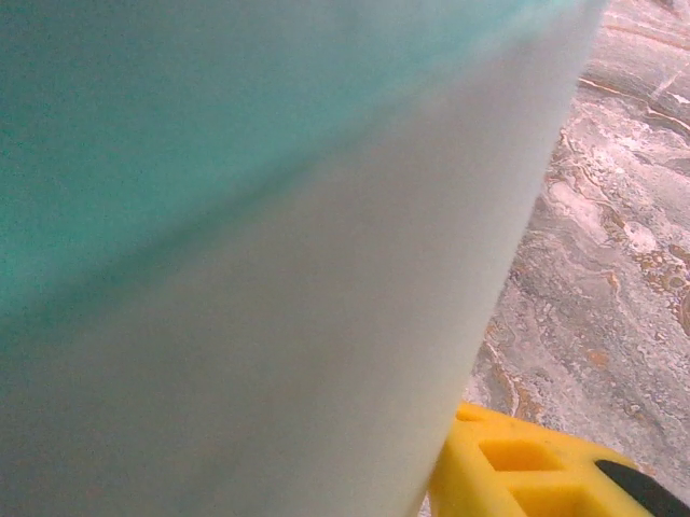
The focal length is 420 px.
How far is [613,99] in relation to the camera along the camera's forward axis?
0.23 meters

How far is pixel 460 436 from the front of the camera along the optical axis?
0.234ft

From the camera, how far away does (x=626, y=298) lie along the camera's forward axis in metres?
0.20

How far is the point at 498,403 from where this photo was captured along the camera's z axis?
0.19 m

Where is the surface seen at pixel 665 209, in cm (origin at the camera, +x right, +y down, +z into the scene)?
(15.9, -2.5, 20.8)

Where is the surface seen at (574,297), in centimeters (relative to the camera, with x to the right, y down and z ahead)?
(10.9, 1.9, 20.1)

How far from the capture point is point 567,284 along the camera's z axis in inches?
8.01

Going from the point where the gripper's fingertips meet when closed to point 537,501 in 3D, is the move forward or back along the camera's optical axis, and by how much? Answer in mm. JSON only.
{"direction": "back", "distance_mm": 34}

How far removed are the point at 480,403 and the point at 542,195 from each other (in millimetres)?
113

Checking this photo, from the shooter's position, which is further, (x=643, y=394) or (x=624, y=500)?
(x=643, y=394)

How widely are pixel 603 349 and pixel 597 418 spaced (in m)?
0.03

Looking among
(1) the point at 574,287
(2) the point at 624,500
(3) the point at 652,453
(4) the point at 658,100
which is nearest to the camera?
(2) the point at 624,500

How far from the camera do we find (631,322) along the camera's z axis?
0.629ft

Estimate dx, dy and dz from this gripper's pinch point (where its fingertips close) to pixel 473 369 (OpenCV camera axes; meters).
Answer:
(0.059, 0.017, 0.103)

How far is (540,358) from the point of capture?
19.4 cm

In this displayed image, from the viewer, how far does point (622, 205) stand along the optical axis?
212 mm

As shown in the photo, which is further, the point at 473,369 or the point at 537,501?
the point at 473,369

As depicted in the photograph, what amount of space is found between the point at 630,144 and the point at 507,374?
14.2cm

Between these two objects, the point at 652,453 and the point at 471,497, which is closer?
the point at 471,497

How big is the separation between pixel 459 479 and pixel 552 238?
0.18 meters

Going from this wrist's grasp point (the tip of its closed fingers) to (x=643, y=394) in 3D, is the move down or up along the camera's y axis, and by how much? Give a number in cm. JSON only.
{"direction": "down", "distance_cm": 2.3}

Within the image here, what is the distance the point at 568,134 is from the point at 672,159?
0.169ft

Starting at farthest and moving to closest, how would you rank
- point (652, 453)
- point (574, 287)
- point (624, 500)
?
1. point (574, 287)
2. point (652, 453)
3. point (624, 500)

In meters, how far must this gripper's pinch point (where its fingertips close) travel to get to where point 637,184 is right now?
0.21

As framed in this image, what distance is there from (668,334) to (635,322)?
0.01 metres

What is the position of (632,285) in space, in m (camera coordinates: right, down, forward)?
(0.135, 0.013, 0.198)

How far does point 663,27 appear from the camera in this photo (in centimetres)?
24.6
